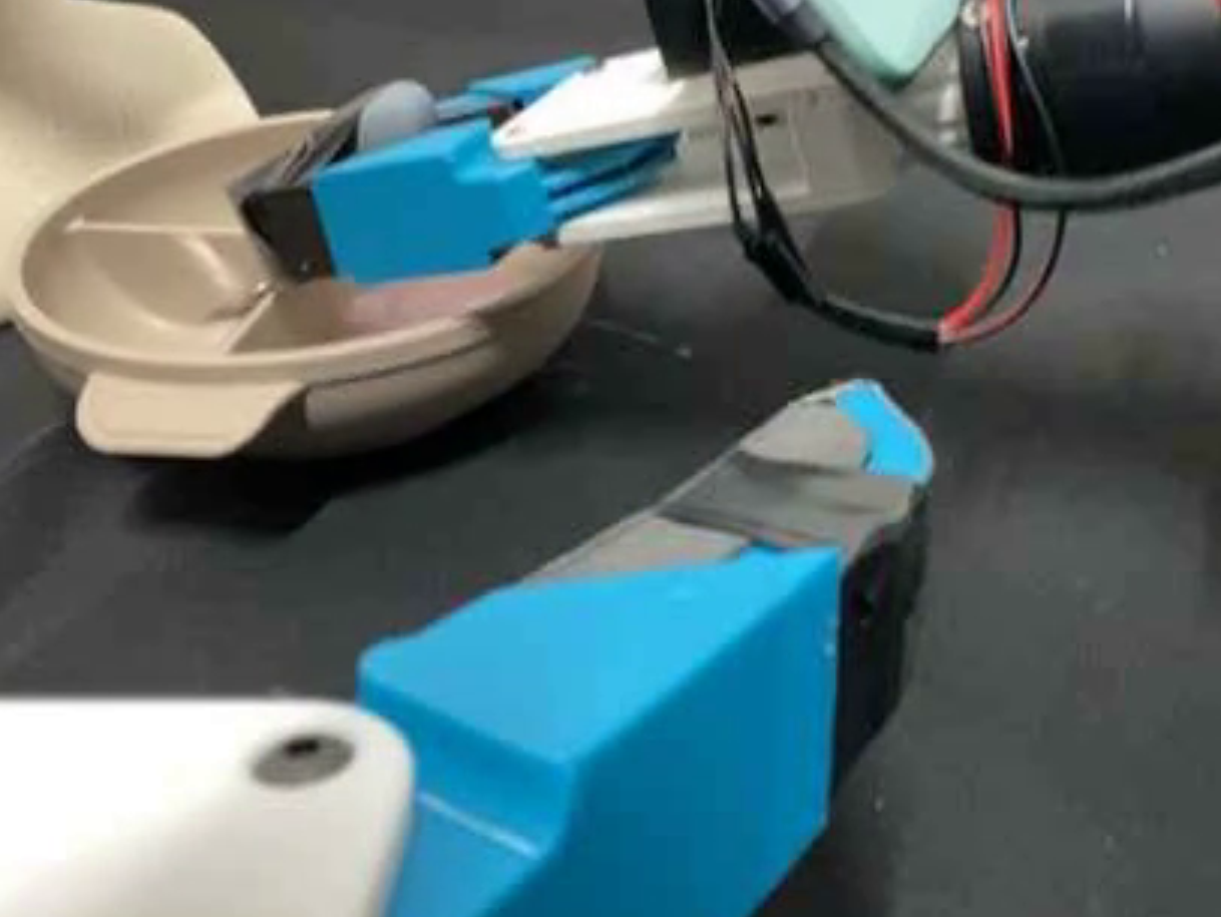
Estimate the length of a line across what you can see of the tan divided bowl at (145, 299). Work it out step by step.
Actual size ≈ 16.3 cm
Opposite edges: (16, 285), (593, 285)
Size in the image = 593 - 16 = 577 px
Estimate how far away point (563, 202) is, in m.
0.297
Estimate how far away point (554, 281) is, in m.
0.366
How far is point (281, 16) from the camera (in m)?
0.682
